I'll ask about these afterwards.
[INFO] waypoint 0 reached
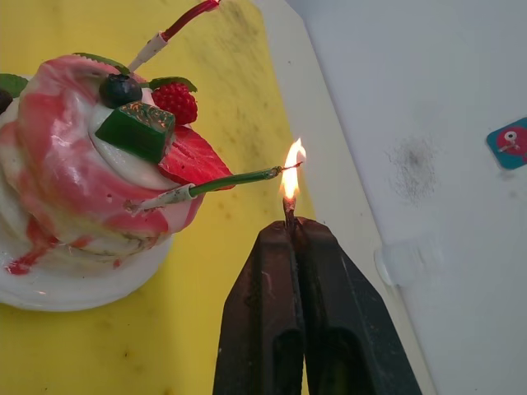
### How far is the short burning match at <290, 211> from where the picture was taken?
4.1 inches.

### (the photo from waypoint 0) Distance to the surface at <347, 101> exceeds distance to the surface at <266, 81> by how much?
10.6 inches.

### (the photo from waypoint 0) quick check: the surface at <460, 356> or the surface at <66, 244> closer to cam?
The surface at <66, 244>.

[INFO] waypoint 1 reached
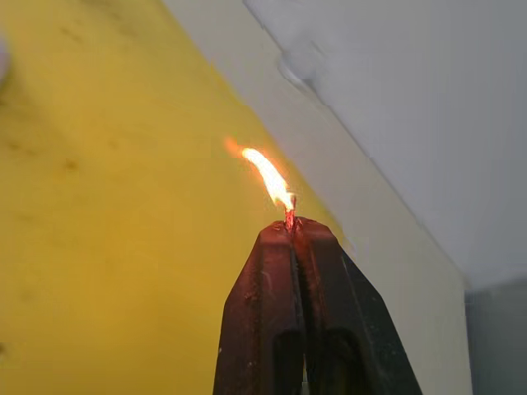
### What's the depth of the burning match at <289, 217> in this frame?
3.8 inches.

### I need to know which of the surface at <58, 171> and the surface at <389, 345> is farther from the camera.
The surface at <58, 171>.

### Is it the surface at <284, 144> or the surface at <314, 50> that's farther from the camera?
The surface at <314, 50>.

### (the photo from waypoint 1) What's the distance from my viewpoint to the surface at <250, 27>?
22.1 inches.

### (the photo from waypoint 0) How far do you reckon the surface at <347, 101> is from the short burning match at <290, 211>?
25.5 inches.

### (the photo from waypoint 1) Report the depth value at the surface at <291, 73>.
21.7 inches.

